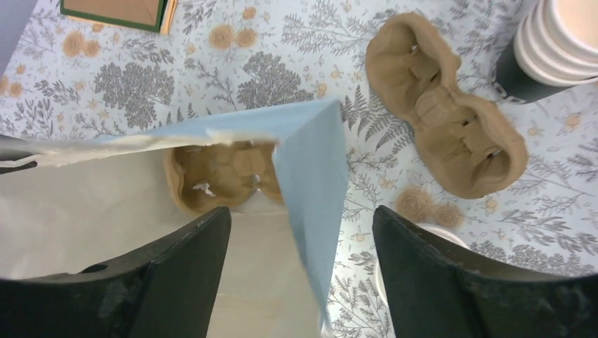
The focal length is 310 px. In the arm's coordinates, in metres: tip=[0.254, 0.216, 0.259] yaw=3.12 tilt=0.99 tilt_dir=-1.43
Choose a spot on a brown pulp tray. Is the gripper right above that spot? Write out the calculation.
Brown pulp tray: pixel (470, 144)
Where the gripper would land: (347, 204)
Error right in the image ~ 0.146 m
Error up in the image ~ 0.070 m
Image right, in the arm's axes = (cos(yaw), sin(yaw)) = (cos(3.12), sin(3.12)) = (-1.000, 0.022)
Image up, in the arm's axes = (-sin(yaw), cos(yaw)) = (-0.022, -1.000)
Move = error right * image right + error up * image up = 0.146 * (-1.000, 0.022) + 0.070 * (-0.022, -1.000) = (-0.148, -0.067) m
Target = tip + move = (0.254, 0.216) + (-0.148, -0.067) = (0.106, 0.149) m
Distance to move = sqrt((-0.148)**2 + (-0.067)**2) = 0.162 m
Lined up (within 0.02 m)? 0.162 >= 0.02, so no
